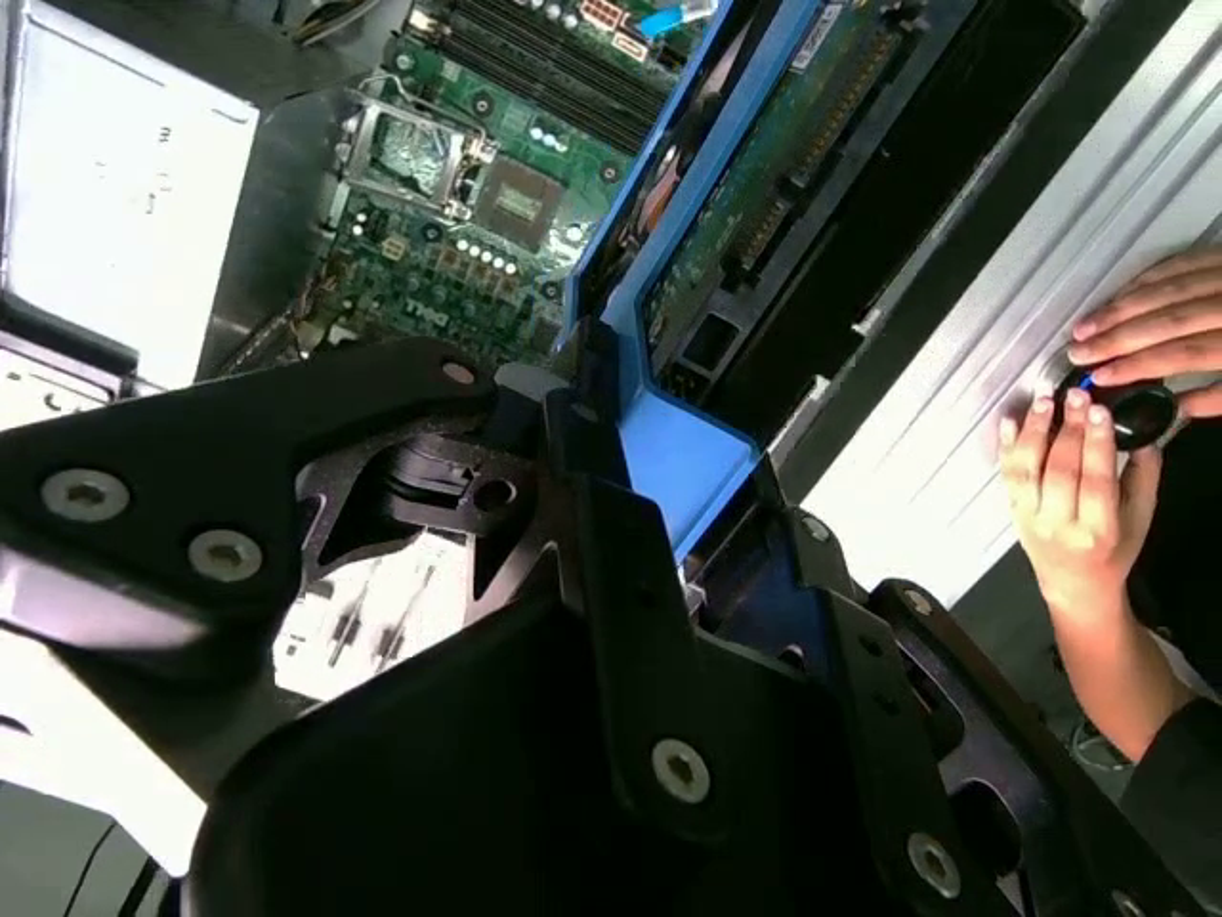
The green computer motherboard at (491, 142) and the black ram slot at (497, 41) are 1.9 inches apart.
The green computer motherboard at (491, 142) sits 15.8 inches from the camera.
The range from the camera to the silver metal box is 10.8 inches.
